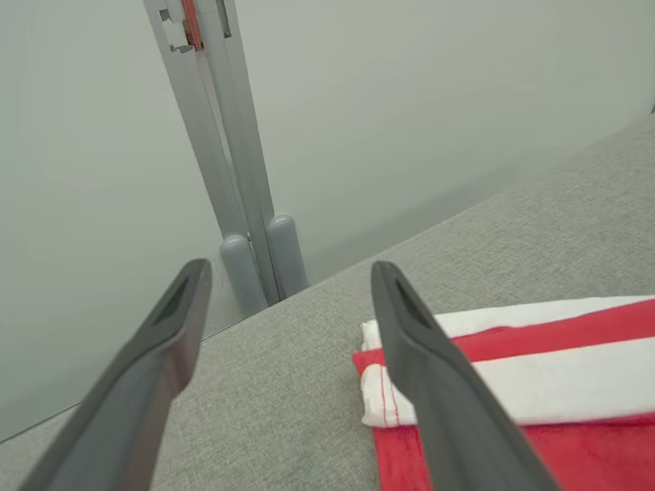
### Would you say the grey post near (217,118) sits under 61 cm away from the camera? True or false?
True.

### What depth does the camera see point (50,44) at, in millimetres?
I'd say 305 mm.

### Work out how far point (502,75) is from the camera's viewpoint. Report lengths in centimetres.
Its depth is about 59.6 cm.

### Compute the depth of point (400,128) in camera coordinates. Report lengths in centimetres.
Estimated at 55.3 cm.

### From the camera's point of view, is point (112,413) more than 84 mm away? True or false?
False.

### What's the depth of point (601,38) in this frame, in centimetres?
It's roughly 66.4 cm from the lens.

